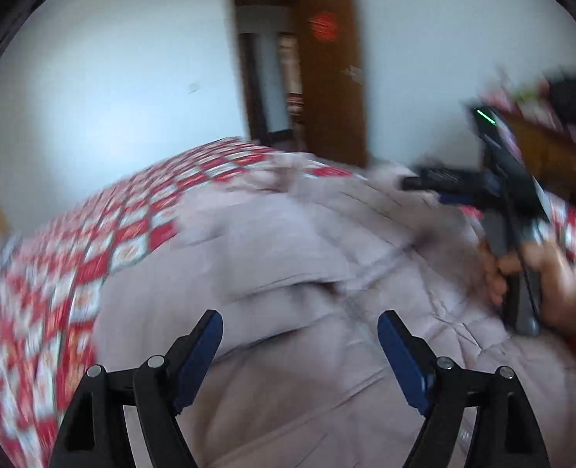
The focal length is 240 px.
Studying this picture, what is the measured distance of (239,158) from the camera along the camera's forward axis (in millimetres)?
784

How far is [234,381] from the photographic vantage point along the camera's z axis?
0.149 metres

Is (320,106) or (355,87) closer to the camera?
(355,87)

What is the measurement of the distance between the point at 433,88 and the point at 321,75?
3.844 feet

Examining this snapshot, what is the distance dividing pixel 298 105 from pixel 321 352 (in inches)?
115.23

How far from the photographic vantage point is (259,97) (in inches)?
138.11

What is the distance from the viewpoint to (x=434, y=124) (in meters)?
1.419

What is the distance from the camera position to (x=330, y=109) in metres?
2.197

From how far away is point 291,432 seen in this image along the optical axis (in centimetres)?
11.2

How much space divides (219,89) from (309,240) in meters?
2.190

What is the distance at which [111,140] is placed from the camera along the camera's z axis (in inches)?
58.66

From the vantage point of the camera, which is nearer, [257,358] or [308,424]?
[308,424]

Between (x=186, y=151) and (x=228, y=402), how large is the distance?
1.279 m

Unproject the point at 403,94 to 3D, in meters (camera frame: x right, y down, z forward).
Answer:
(0.898, -1.131, 1.525)

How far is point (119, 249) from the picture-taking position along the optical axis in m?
0.394

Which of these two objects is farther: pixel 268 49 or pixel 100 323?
pixel 268 49

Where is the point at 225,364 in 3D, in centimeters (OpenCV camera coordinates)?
(-4.9, 9.9, 16.0)

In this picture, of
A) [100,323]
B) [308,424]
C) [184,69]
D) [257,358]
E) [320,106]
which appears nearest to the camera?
[308,424]

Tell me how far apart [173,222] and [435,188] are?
454 mm

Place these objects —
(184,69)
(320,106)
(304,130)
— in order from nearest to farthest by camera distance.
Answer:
1. (184,69)
2. (320,106)
3. (304,130)

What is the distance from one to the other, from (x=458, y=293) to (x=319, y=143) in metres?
2.670

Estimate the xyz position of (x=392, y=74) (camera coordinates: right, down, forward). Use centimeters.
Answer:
(82.3, -132.0, 150.4)

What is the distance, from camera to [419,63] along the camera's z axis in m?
1.248
